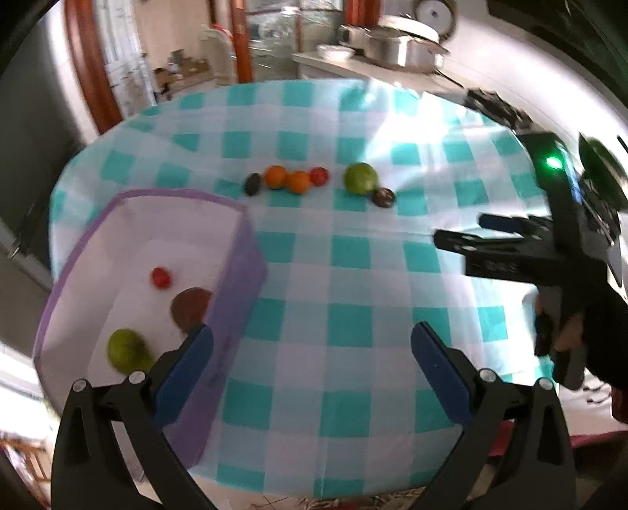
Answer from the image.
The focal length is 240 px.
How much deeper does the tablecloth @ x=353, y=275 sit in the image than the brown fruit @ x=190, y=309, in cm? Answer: 8.6
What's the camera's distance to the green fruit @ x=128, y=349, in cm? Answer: 22.2
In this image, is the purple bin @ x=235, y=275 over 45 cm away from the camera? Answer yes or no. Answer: no
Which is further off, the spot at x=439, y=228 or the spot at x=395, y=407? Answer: spot at x=439, y=228
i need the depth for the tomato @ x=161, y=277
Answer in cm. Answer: 30.9
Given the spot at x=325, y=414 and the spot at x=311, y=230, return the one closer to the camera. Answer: spot at x=325, y=414
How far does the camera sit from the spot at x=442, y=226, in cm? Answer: 37.0
